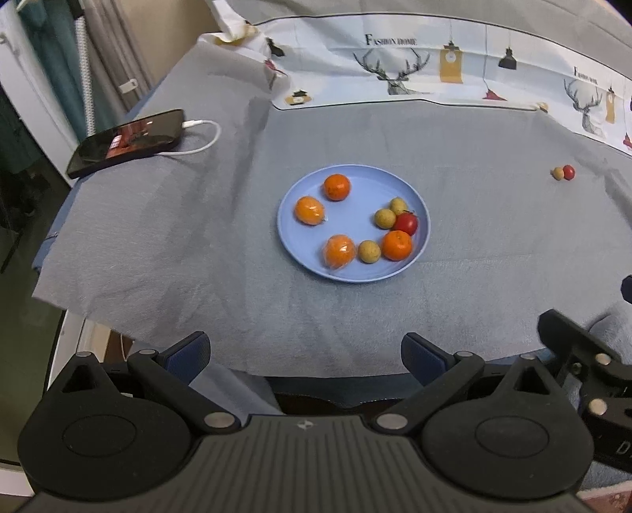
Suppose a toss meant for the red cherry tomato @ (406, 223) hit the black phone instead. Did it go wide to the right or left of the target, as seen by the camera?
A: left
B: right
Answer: A
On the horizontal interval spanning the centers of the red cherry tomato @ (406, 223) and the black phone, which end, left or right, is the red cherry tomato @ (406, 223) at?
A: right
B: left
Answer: A
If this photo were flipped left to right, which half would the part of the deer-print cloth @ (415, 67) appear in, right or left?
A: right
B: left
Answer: B
